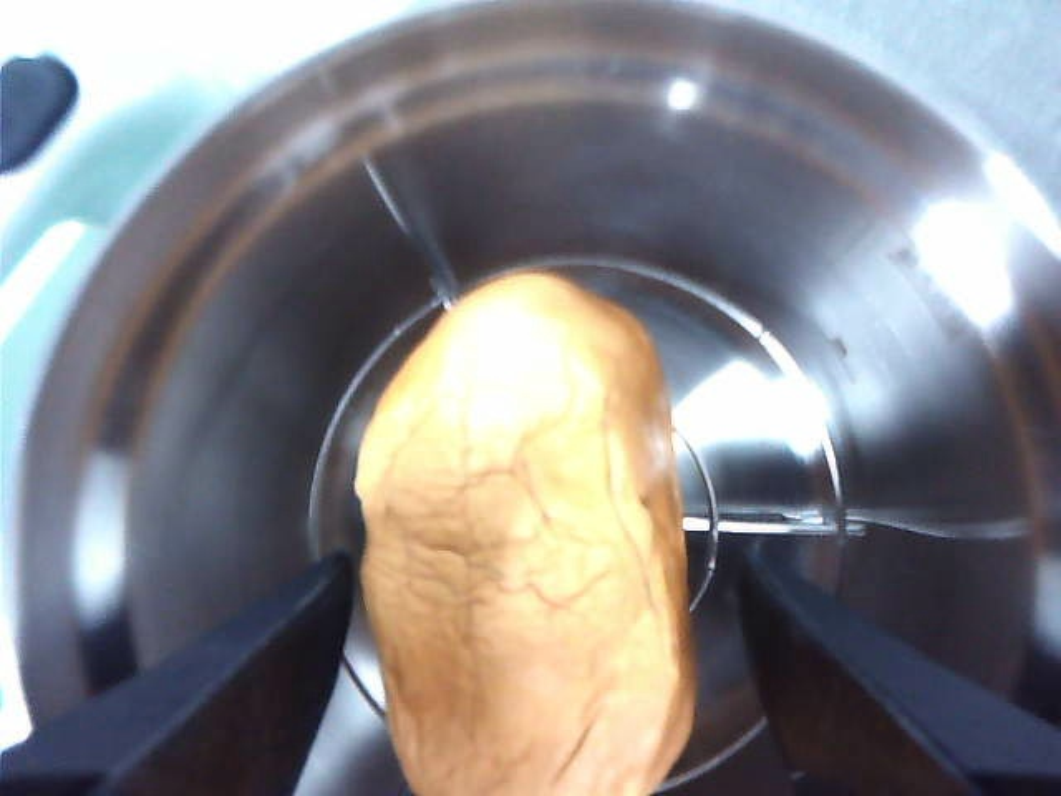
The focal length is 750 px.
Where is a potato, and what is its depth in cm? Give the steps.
Position in the image: (518, 485)
Opposite edges: (366, 549), (680, 526)
Apparent span = √((680 - 366)² + (549 - 526)²) = 315 px
True span ≈ 4.6 cm
Distance from the camera = focal length · true span / apparent span = 750 · 4.6 / 315 = 11.0 cm
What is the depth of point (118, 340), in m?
0.11
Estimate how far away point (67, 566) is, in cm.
11.0
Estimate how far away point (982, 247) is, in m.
0.11
